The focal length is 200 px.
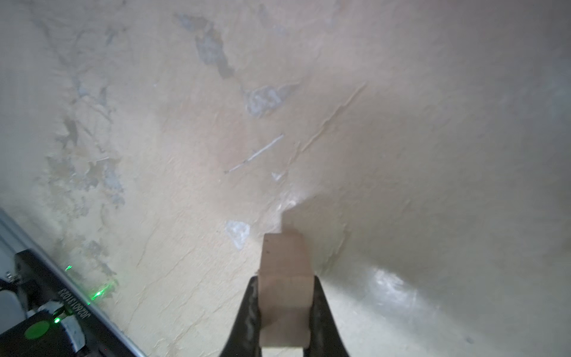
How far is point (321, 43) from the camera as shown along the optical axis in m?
0.081

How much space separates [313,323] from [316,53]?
0.093 metres

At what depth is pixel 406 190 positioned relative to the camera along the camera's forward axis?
82mm

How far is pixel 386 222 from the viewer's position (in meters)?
0.088

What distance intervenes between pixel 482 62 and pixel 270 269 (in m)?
0.098

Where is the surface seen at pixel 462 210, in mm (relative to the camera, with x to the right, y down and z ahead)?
(69, 12, 77)

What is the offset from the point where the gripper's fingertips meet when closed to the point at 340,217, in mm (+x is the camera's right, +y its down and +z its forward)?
(28, -32, 0)

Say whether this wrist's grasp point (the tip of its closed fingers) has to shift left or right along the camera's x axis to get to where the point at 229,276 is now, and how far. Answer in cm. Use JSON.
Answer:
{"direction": "left", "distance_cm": 3.2}

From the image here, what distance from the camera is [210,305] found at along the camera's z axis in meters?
0.141

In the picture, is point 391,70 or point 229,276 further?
point 229,276

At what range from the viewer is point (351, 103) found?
82 mm

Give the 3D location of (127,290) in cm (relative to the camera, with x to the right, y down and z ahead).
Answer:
(-13.6, 9.4, 17.7)

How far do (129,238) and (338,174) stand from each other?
16.7 cm

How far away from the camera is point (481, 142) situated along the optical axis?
0.070 meters

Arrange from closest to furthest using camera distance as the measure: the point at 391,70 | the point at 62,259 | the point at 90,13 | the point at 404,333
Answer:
the point at 391,70 < the point at 404,333 < the point at 90,13 < the point at 62,259

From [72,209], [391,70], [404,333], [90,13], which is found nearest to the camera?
[391,70]

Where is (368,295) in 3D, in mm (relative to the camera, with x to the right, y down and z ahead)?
(42, 54, 98)

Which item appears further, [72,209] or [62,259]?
[62,259]

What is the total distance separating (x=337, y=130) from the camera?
3.41 inches

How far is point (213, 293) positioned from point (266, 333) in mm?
89

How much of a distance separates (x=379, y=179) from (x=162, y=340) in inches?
8.47

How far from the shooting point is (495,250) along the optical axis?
0.249 ft

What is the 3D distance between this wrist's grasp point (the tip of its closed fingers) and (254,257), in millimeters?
29

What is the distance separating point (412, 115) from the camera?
0.249ft

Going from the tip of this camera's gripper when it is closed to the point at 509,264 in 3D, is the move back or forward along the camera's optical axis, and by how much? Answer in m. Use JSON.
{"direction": "back", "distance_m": 0.019}

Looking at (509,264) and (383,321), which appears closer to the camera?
(509,264)
